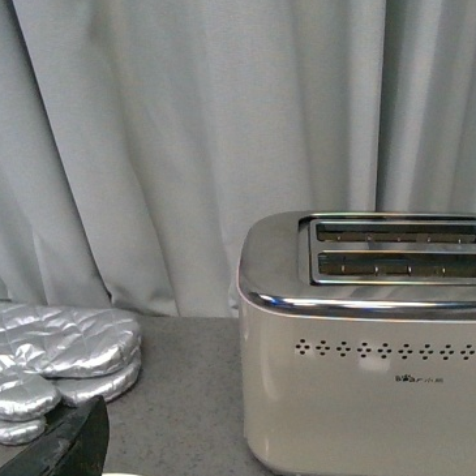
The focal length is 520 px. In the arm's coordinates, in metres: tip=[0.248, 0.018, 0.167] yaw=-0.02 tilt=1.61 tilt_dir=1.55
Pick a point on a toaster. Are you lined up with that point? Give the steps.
Toaster: pixel (406, 339)
Going straight down, the gripper lands: below the image
Offset right in the image ≈ 0.075 m
Offset up in the image ≈ 0.202 m
Image right, in the arm's axes = (cos(yaw), sin(yaw)) = (cos(-0.02), sin(-0.02)) = (1.000, -0.020)
Image up, in the arm's axes = (-sin(yaw), cos(yaw)) = (0.020, 1.000)
Move = offset right · image right + offset up · image up = 0.075 · (1.000, -0.020) + 0.202 · (0.020, 1.000) = (0.079, 0.201) m
Target = tip + move = (0.248, 0.018) + (0.079, 0.201) = (0.327, 0.219) m
Length of the move = √(0.079² + 0.201²) = 0.216 m
Lined up (within 0.02 m)? 0.216 ≥ 0.02, so no
